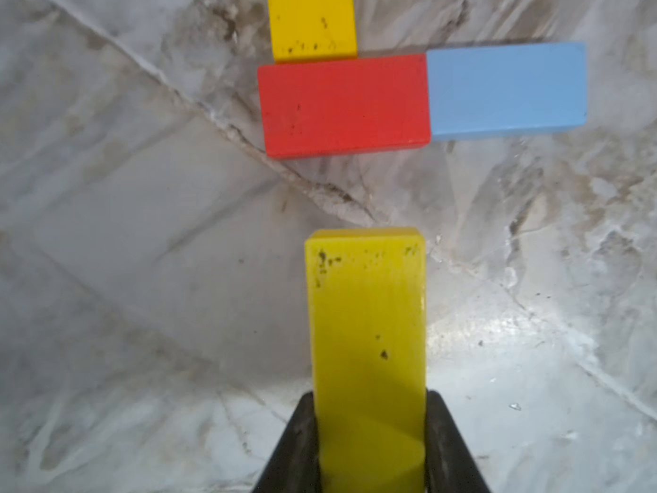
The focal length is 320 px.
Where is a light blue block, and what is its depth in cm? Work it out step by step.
Pixel: (507, 88)
Opposite edges: (428, 95), (587, 85)
Size in pixels = √((587 - 428)² + (95 - 85)²) = 159 px
Actual size ≈ 5.9 cm
Depth = focal length · actual size / size in pixels = 320 · 5.9 / 159 = 11.9 cm
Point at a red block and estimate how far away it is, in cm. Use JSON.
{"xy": [347, 106], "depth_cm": 10.9}
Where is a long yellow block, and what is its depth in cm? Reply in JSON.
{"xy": [366, 317], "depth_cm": 7.6}
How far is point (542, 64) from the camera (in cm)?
11.4
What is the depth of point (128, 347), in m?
0.126
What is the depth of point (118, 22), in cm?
11.6
